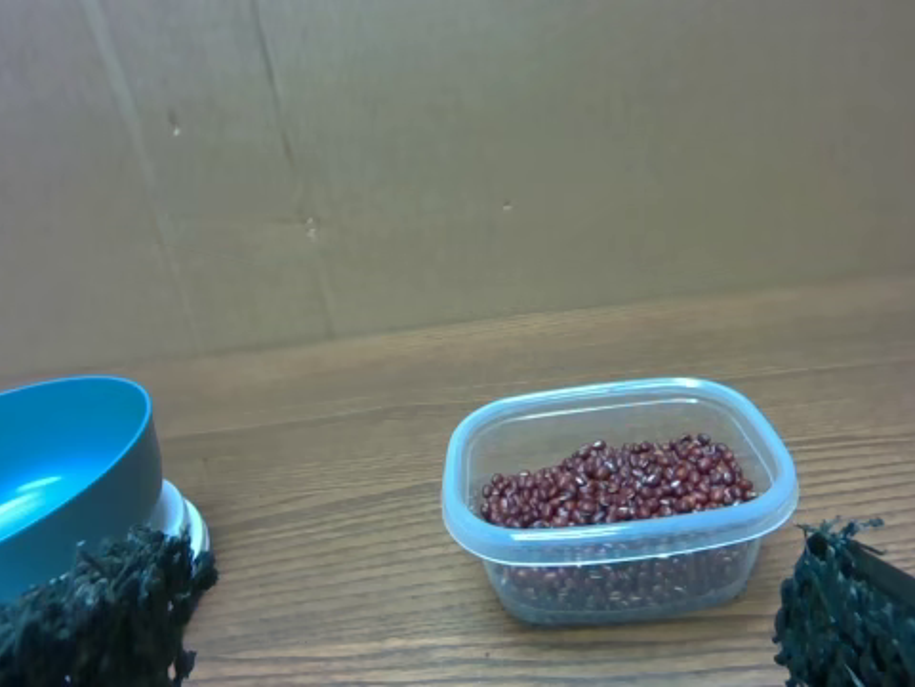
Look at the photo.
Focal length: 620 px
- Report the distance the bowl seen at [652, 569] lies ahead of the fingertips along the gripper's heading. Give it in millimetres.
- 128 millimetres
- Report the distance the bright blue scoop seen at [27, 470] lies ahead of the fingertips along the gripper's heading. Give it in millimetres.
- 233 millimetres
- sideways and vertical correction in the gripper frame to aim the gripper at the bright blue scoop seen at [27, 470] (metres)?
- left 0.288 metres, then down 0.156 metres
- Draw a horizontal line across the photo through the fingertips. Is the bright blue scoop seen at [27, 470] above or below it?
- above
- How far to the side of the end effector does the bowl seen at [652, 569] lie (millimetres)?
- right 65 millimetres
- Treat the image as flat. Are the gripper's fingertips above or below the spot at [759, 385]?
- below
